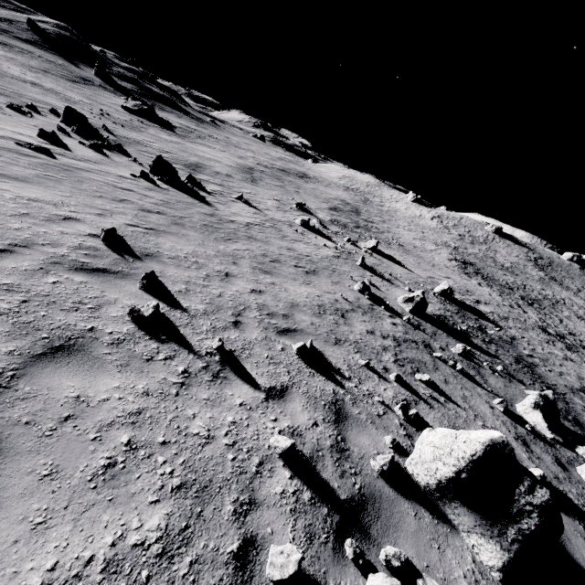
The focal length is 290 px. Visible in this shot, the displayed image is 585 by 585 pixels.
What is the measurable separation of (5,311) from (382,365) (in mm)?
7521

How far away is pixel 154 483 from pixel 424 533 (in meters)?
3.31

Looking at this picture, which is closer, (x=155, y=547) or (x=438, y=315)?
(x=155, y=547)

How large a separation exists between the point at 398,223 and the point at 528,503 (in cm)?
5535

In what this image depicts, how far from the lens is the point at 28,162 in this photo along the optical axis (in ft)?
34.4

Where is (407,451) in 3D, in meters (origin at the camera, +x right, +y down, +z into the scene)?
(1.95, 2.69, 4.96)

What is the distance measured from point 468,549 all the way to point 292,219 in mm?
22413

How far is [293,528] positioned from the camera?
292 cm

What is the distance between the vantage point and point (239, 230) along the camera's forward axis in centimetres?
1454

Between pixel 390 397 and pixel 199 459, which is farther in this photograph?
pixel 390 397

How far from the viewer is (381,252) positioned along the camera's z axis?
87.5ft

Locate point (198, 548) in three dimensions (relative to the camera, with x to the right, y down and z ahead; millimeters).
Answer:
(-776, 2123, 2422)

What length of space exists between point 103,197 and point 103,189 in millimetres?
1313

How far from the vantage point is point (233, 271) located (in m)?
9.11

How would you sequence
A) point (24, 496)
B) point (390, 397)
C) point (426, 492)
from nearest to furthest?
point (24, 496), point (426, 492), point (390, 397)

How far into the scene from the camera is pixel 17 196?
7270mm

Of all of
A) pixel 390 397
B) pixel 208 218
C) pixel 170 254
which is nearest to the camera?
pixel 390 397

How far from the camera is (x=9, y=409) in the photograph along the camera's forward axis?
8.95 ft

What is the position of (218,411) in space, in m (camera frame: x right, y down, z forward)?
(-0.97, 1.57, 3.84)

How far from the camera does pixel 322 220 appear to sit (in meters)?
29.4

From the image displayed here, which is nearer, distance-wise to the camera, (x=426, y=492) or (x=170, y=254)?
(x=426, y=492)

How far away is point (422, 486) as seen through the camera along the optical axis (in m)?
4.25

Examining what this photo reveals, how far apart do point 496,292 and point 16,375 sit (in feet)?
138
